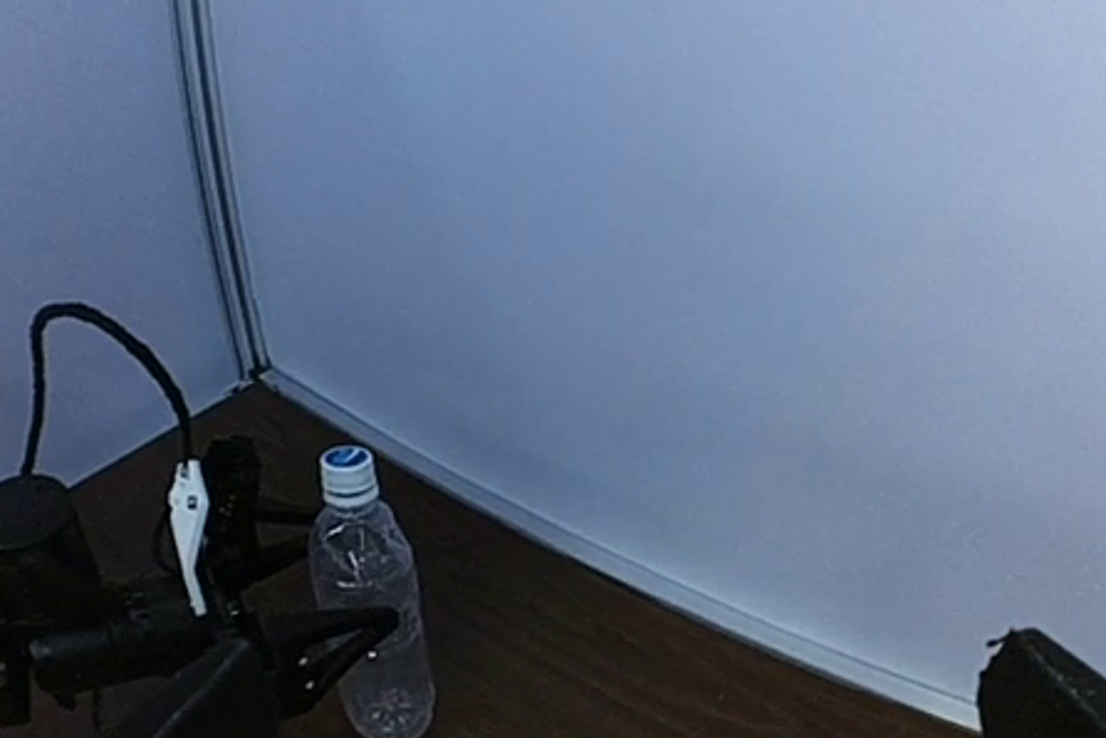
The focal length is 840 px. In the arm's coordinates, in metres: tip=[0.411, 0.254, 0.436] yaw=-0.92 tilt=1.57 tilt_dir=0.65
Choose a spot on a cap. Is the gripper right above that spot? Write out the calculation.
Cap: pixel (350, 464)
Going straight down, the gripper lands: below the image
Offset right in the image ~ -0.137 m
Offset up in the image ~ 0.264 m
Image right, in the arm's axes = (cos(yaw), sin(yaw)) = (cos(-0.92), sin(-0.92)) = (0.606, -0.796)
Image up, in the arm's axes = (-sin(yaw), cos(yaw)) = (0.796, 0.606)
Move = offset right * image right + offset up * image up = -0.137 * (0.606, -0.796) + 0.264 * (0.796, 0.606) = (0.127, 0.269) m
Goal = tip + move = (0.411, 0.254) + (0.127, 0.269) = (0.538, 0.523) m
Distance to move = sqrt(0.127**2 + 0.269**2) = 0.297 m
Lined up (within 0.02 m)? 0.297 >= 0.02, so no
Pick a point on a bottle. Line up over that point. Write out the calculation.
Bottle: pixel (362, 558)
Going straight down, the gripper lands: below the image
Offset right in the image ~ -0.133 m
Offset up in the image ~ 0.245 m
Image right, in the arm's axes = (cos(yaw), sin(yaw)) = (cos(-0.92), sin(-0.92)) = (0.606, -0.796)
Image up, in the arm's axes = (-sin(yaw), cos(yaw)) = (0.796, 0.606)
Move = offset right * image right + offset up * image up = -0.133 * (0.606, -0.796) + 0.245 * (0.796, 0.606) = (0.114, 0.254) m
Goal = tip + move = (0.411, 0.254) + (0.114, 0.254) = (0.525, 0.508) m
Distance to move = sqrt(0.114**2 + 0.254**2) = 0.278 m
Lined up to begin with (within 0.02 m)? 0.278 >= 0.02, so no
